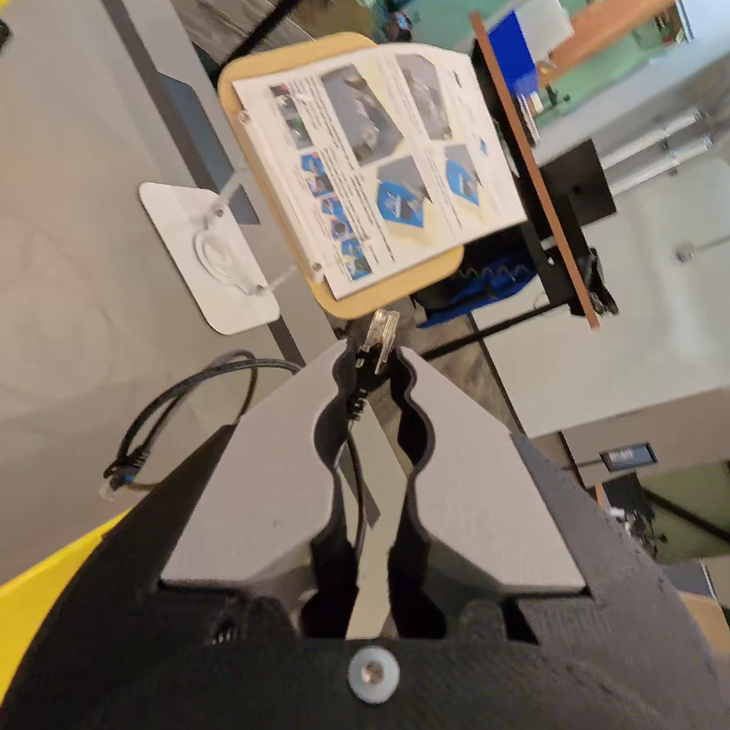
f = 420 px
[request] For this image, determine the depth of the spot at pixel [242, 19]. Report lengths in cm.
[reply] Somewhere near 267 cm.
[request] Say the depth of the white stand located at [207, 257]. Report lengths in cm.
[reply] The camera is 62 cm from the white stand located at [207, 257].
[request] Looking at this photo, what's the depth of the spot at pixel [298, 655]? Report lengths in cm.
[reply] It's roughly 5 cm from the lens.
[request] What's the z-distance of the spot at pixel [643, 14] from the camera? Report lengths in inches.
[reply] Roughly 86 in.
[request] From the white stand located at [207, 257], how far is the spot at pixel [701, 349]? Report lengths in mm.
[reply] Around 4917 mm.
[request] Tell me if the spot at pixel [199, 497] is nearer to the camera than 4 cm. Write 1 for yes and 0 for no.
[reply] 0
